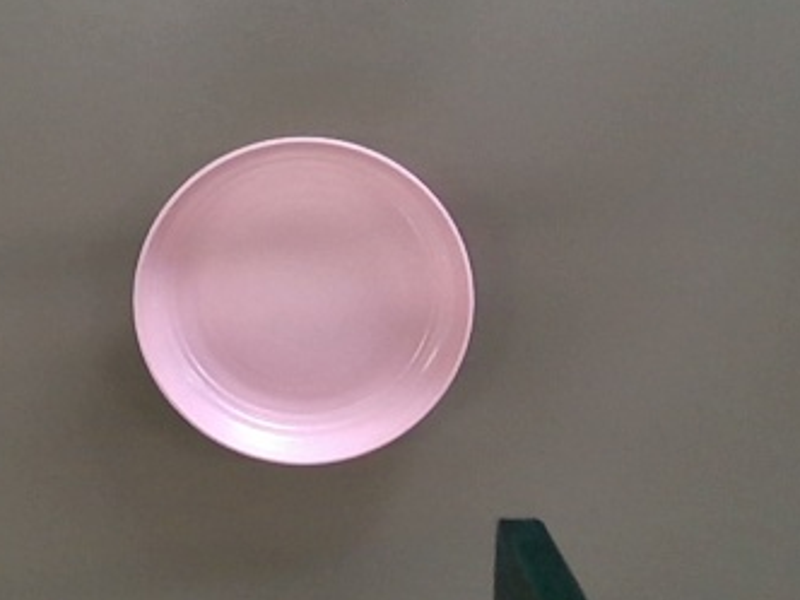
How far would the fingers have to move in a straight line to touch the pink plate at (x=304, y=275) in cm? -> 40.0 cm
